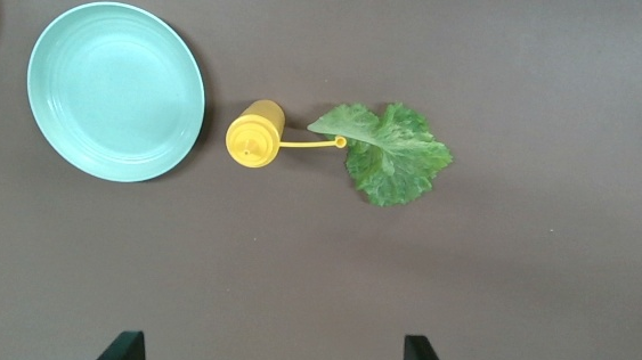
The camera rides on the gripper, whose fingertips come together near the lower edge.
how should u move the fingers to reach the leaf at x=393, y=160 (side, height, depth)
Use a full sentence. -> 116 millimeters to the right, 46 millimeters up and 361 millimeters forward to get there.
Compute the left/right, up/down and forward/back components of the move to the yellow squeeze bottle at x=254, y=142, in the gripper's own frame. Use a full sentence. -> Shift 32 millimeters to the left, 70 millimeters up and 224 millimeters forward.
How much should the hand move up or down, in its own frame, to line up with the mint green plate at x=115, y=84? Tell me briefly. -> Move the gripper 134 millimeters up.
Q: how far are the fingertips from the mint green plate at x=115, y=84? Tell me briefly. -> Approximately 440 millimeters.
